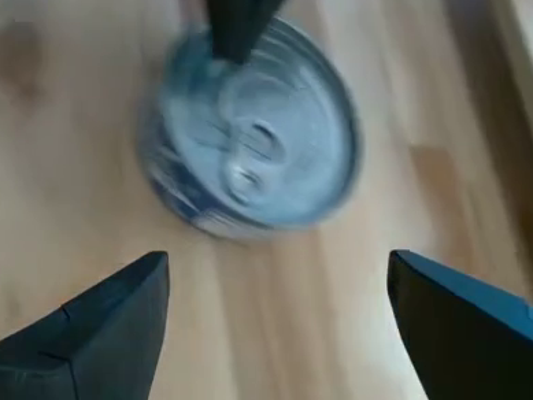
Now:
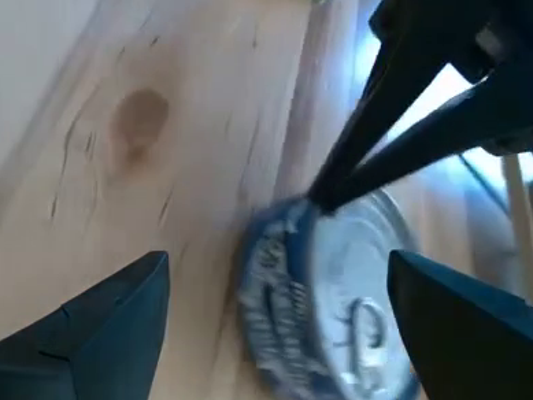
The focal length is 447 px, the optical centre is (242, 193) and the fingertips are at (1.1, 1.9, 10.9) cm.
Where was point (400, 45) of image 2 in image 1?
out of view
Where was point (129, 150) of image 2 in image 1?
[19, 88]
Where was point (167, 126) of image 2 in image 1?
[46, 51]
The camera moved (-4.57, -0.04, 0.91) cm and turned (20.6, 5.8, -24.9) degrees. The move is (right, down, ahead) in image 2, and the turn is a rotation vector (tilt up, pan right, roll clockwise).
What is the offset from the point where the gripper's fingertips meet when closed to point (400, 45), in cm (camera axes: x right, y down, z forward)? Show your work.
Match in image 1: out of view, so can't triangulate
Depth by eye ≈ 13.7 cm
Right of the camera = (x − centre x) × depth / focal length = (400 − 242) × 13.7 / 447 = 4.8 cm
Down from the camera = (y − centre y) × depth / focal length = (45 − 193) × 13.7 / 447 = -4.5 cm
Offset = (right, down, depth) − fingertips = (4.8, -4.5, 13.7) − (1.1, 1.9, 10.9) = (3.7, -6.4, 2.8) cm
If I closed now, would that point be between the fingertips? no
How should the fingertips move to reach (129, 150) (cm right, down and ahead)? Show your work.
Match in image 1: (19, 88)
Lens distortion: small
Corrected for the turn = (19, 88) rotated by (-20.6, -5.8, 24.9) degrees = (7, 151)
Shift in x = 7 − 129 = -122 px
Pixels from centre = 7 − 242 = -235 px
Depth = (focal length × move right − pixels from centre × move ahead) / shift = (447 × (-4.57) − (-235) × 0.91) / (-122) = (-2042.79 − (-213.85)) / (-122) = -1828.94 / (-122) = 15.0 cm
Right of the camera = (x − centre x) × depth / focal length = (129 − 242) × 15.0 / 447 = -3.8 cm
Down from the camera = (y − centre y) × depth / focal length = (150 − 193) × 15.0 / 447 = -1.4 cm
Offset = (right, down, depth) − fingertips = (-3.8, -1.4, 15.0) − (1.1, 1.9, 10.9) = (-4.9, -3.3, 4.1) cm
If I closed now, would that point be between the fingertips? no
